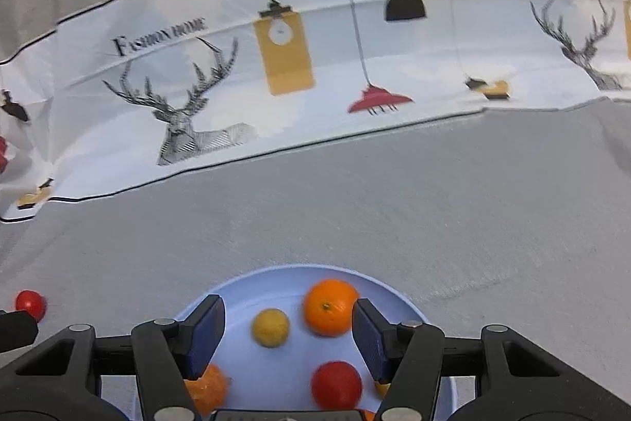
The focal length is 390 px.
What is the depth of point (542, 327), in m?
0.222
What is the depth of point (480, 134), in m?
0.370
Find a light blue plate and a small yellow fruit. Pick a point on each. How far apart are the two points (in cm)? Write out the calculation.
Light blue plate: at (267, 377), depth ≈ 24.2 cm
Small yellow fruit: at (270, 326), depth ≈ 25.2 cm
Offset across the image ≈ 3.4 cm
Depth offset = 25.2 - 24.2 = 1.0 cm
Total distance = √(offset across the image² + depth offset²) = √(3.4² + 1.0²) = 3.5 cm
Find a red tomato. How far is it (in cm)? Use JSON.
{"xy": [336, 387], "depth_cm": 20.7}
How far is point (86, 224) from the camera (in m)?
0.392
